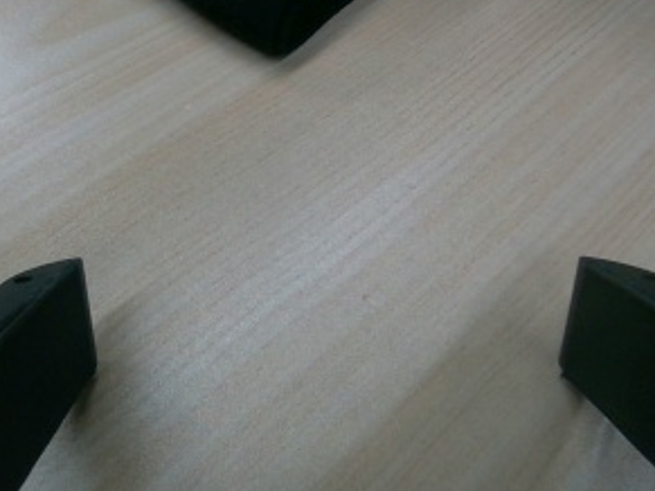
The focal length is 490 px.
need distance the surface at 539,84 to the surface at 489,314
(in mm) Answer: 71
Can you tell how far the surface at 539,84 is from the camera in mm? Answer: 139
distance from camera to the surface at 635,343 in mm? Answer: 75
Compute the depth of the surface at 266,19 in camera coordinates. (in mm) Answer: 130
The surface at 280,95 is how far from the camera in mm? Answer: 130
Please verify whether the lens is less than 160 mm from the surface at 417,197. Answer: Yes
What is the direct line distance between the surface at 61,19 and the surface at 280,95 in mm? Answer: 71
